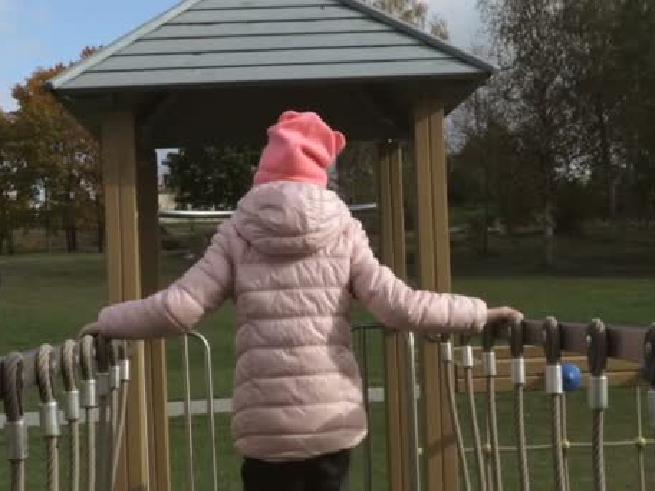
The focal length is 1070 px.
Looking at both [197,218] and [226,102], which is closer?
[226,102]

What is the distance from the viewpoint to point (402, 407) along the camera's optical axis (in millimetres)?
4289

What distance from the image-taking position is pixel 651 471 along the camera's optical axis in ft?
24.4

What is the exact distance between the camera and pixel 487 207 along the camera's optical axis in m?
29.0

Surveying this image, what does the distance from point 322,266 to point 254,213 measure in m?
0.17

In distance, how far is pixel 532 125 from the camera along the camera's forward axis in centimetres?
2762

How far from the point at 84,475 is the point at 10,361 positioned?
759mm

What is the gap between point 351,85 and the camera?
12.9ft

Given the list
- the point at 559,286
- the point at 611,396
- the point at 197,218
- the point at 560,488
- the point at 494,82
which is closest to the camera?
the point at 560,488

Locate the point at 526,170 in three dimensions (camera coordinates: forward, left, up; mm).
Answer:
(27615, -5090, 1930)

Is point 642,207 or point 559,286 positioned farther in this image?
point 642,207

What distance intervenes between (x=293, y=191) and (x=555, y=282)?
73.9 feet

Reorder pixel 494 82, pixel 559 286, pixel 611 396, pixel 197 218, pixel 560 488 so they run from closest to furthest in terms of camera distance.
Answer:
1. pixel 560 488
2. pixel 197 218
3. pixel 611 396
4. pixel 559 286
5. pixel 494 82

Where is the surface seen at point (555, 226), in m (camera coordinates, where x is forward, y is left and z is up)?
(29.33, -6.18, 0.53)

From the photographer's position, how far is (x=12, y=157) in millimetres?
23156

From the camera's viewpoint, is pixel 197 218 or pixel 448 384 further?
pixel 197 218

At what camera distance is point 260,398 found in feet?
6.94

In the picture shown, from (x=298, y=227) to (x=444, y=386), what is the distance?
58.2 inches

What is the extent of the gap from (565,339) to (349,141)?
7.80ft

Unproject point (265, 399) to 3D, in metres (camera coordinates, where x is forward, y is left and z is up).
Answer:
(2.11, 0.12, -0.30)

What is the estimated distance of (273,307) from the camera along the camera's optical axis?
2.12m

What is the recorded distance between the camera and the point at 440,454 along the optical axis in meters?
3.49

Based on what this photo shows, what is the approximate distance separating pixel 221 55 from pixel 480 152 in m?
24.8
